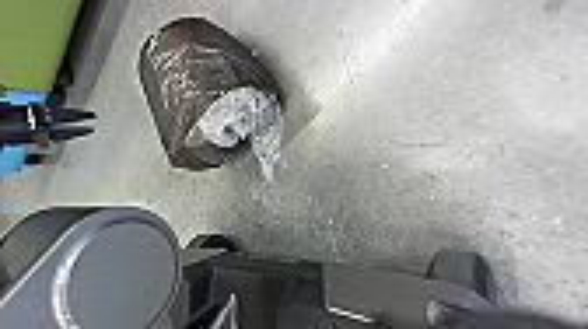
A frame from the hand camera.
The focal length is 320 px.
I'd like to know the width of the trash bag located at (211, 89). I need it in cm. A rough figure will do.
approximately 28 cm

